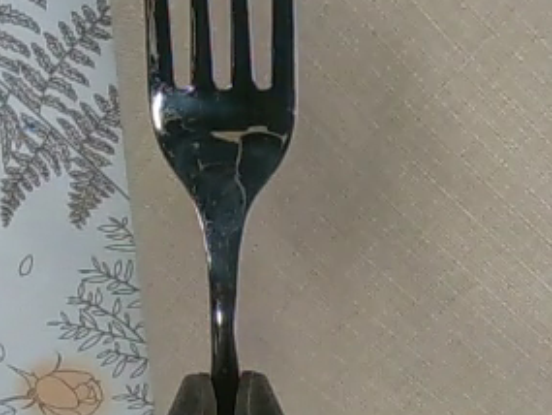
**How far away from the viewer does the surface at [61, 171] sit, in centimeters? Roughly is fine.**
19 centimeters.

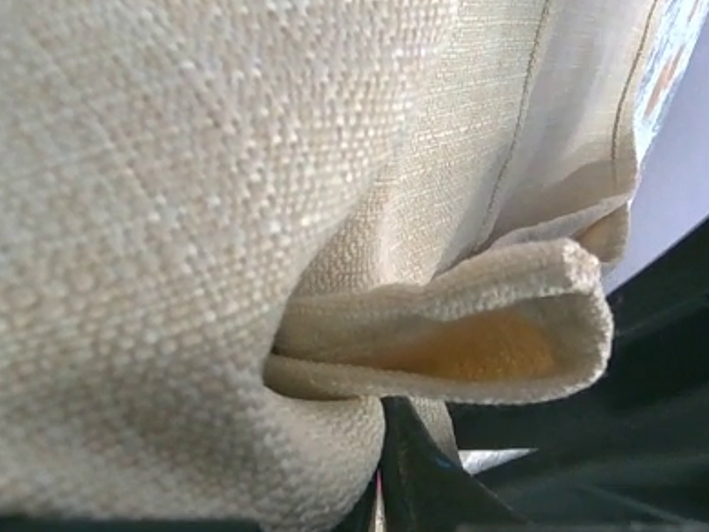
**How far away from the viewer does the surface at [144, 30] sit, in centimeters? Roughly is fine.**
6 centimeters.

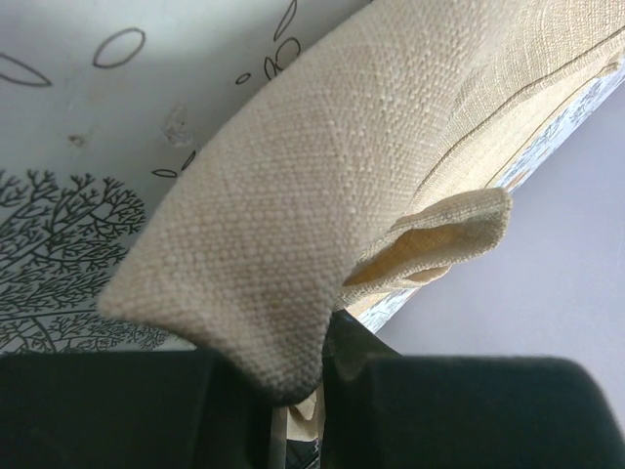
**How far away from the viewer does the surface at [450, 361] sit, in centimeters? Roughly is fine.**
3 centimeters.

